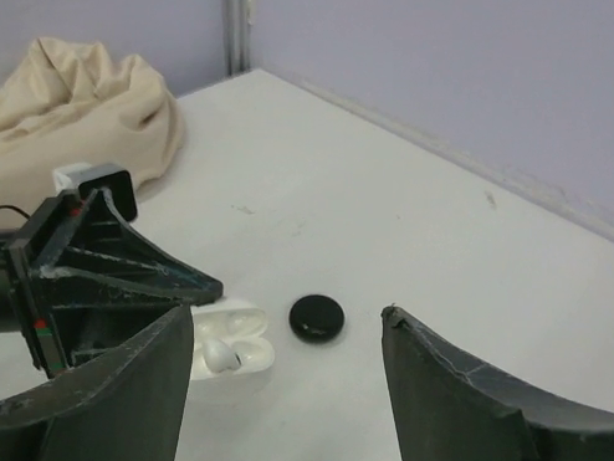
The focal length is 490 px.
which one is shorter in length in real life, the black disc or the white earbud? the white earbud
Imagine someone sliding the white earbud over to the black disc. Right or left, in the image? right
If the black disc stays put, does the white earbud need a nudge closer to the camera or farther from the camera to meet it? farther
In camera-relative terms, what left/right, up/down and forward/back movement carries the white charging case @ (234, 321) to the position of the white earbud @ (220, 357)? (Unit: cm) left 0.5 centimeters / down 1.5 centimeters / back 1.3 centimeters
